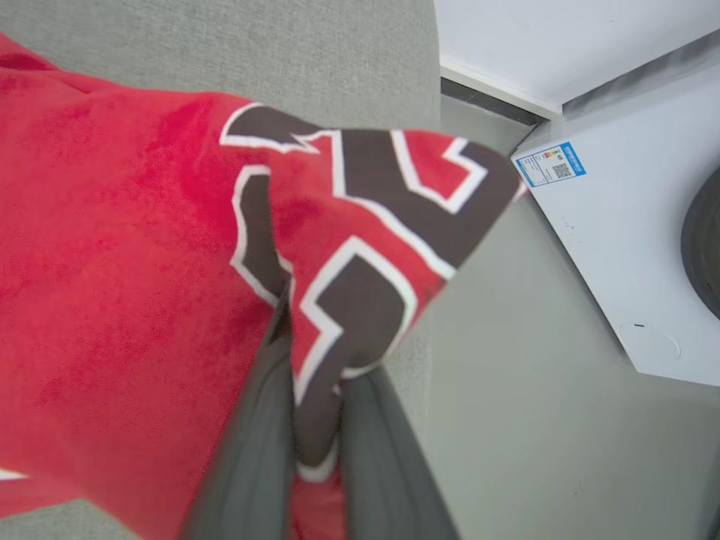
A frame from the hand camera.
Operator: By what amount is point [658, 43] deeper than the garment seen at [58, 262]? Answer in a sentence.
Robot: Point [658, 43] is 18.5 in farther back.
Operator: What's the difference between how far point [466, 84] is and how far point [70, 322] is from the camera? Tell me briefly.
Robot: Roughly 21.6 in.
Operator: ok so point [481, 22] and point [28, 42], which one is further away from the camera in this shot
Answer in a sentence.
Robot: Point [481, 22], it's more distant.
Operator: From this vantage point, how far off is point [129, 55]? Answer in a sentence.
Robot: It's roughly 6.0 in from the lens.
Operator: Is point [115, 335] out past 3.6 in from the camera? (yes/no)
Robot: Yes
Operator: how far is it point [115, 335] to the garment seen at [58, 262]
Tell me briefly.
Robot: approx 1.4 in
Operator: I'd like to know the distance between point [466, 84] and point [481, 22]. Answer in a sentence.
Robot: That's roughly 5.0 in.
